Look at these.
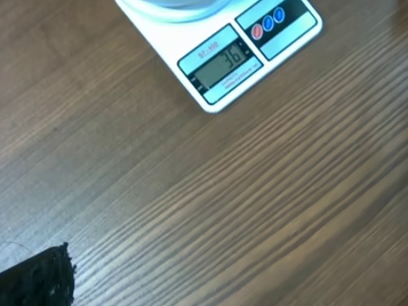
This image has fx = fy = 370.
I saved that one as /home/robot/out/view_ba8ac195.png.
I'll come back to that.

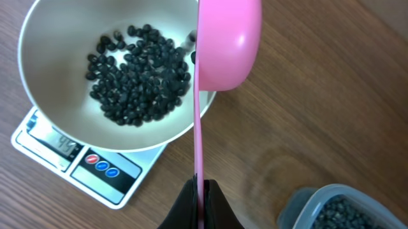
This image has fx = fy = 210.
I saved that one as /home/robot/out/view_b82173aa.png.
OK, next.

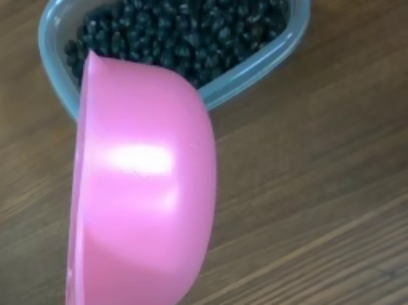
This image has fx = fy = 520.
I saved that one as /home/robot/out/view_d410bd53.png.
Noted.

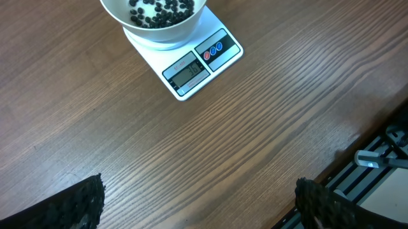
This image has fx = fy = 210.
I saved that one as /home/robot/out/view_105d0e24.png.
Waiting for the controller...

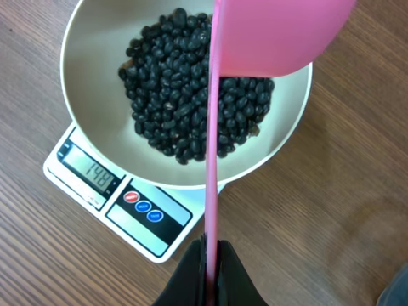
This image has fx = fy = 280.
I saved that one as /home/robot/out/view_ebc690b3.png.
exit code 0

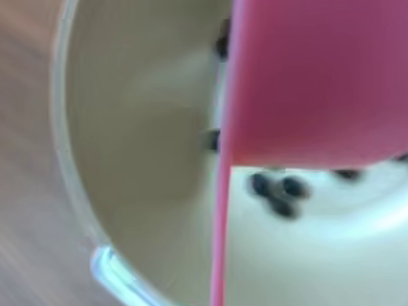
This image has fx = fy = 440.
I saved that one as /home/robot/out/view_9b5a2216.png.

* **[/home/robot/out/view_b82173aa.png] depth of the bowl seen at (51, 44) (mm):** 188
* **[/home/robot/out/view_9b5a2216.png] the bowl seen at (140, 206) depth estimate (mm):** 172
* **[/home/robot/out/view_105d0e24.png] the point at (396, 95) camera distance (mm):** 388
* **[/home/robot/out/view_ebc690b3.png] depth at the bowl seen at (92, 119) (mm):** 199
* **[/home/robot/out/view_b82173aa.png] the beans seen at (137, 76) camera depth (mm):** 235
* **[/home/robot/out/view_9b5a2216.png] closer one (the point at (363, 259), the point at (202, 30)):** point at (363, 259)
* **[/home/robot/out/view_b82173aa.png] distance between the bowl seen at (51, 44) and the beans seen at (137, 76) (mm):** 83
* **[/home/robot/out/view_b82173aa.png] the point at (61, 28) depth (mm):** 192
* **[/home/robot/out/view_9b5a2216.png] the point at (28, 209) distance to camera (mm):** 309
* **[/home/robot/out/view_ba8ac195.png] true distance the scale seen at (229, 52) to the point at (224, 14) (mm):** 38
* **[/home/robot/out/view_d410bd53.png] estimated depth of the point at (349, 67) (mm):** 397
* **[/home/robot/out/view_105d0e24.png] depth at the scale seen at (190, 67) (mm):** 363
